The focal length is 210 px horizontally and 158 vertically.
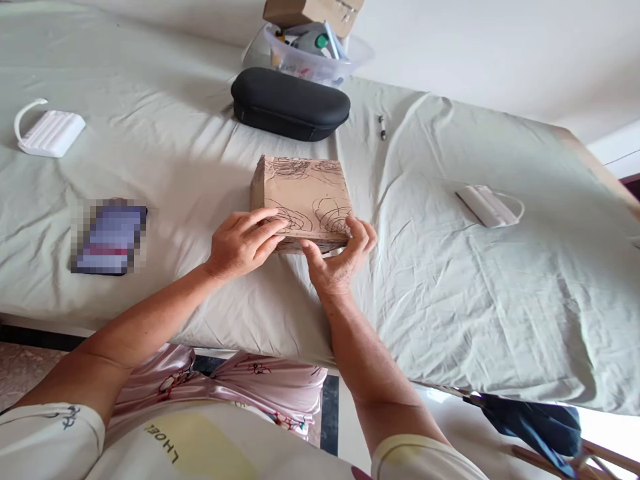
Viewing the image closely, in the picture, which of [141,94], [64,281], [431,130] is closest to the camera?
[64,281]

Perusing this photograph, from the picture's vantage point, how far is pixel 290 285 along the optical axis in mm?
373

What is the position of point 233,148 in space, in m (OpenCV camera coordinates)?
(-0.196, -0.291, 0.466)

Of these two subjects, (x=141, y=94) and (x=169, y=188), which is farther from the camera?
(x=141, y=94)

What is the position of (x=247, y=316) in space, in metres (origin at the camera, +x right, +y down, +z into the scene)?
(-0.110, 0.161, 0.316)

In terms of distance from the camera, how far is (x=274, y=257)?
1.259 feet

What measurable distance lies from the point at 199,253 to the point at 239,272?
0.371 feet

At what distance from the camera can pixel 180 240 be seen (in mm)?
311

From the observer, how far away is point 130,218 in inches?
10.80

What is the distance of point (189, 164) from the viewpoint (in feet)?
1.281

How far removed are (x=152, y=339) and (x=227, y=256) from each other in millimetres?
169

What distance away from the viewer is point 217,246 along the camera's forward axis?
0.256 meters

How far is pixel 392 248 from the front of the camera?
520 mm

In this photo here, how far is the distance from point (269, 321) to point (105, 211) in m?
0.362

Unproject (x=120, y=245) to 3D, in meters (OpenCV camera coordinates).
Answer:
(-0.321, 0.012, 0.261)

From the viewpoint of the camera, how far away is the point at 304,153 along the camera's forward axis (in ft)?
1.825

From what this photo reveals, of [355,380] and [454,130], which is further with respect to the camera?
[454,130]

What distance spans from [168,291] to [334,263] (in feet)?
0.770

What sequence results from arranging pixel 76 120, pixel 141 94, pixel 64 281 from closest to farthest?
pixel 64 281
pixel 76 120
pixel 141 94

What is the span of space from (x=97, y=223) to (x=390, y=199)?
0.617m

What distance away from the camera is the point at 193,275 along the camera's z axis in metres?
0.254

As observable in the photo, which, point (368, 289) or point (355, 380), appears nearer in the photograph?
point (355, 380)

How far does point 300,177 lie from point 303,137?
26.9 cm
